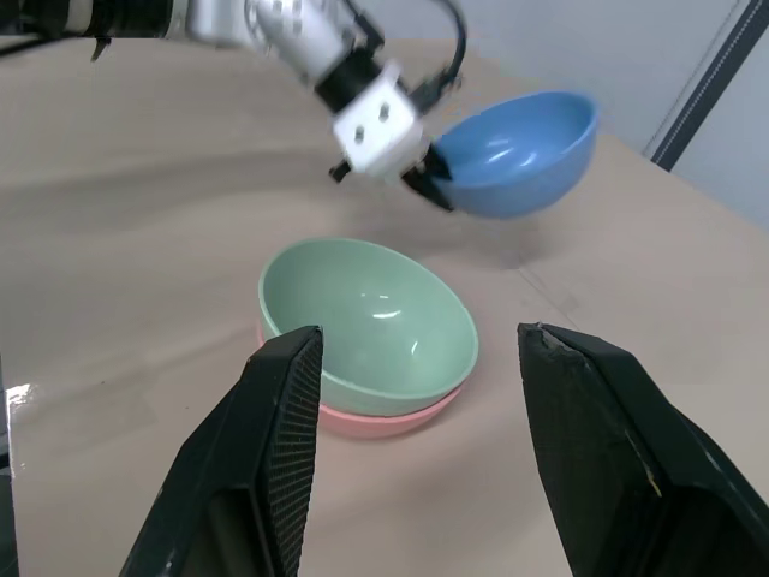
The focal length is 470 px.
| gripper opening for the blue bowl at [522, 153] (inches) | 4.6 |
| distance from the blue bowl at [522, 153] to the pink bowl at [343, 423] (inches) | 10.9 |
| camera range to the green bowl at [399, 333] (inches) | 13.7 |
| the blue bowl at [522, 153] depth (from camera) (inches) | 15.9 |
